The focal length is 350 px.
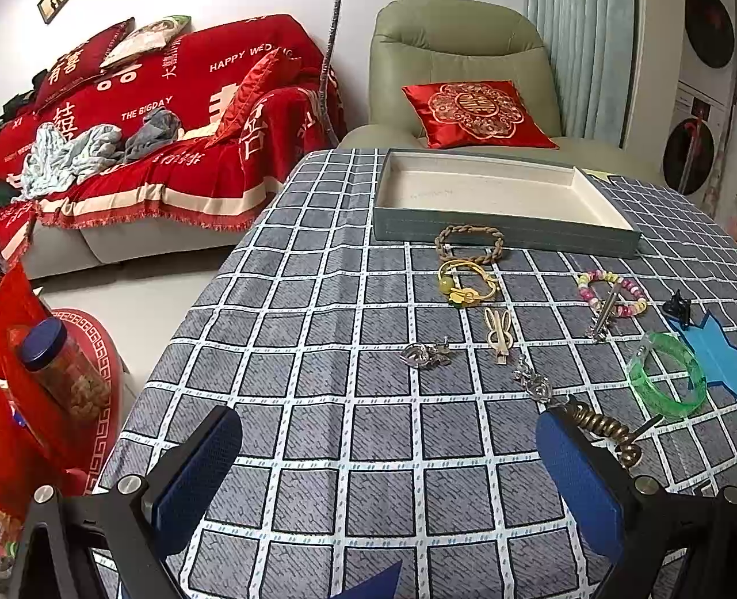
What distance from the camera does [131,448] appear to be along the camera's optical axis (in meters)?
0.173

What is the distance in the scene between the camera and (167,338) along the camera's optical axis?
3.474ft

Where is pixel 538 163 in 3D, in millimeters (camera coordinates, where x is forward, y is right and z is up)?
(463, 253, 208)

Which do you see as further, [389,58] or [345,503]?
[389,58]

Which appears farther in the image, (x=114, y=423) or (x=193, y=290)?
(x=193, y=290)

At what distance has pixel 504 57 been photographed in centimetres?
112.2

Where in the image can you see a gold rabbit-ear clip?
[500,334]

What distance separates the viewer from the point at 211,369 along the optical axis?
23.0 cm

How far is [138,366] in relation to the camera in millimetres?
962

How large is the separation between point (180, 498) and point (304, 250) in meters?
0.301

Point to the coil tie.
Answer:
(606, 429)

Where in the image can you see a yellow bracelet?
(466,283)

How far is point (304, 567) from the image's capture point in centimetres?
13.1

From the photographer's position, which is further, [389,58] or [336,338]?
[389,58]

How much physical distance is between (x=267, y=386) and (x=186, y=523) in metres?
0.158

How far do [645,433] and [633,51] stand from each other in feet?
4.809

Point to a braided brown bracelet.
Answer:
(469, 243)

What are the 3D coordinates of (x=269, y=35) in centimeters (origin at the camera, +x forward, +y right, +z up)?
(123.2, -46.3, 118.4)

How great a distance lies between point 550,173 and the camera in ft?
1.524

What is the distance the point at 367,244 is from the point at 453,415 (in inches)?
7.88

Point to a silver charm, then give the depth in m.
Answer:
(423, 355), 0.230 m

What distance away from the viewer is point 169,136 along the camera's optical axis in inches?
49.06
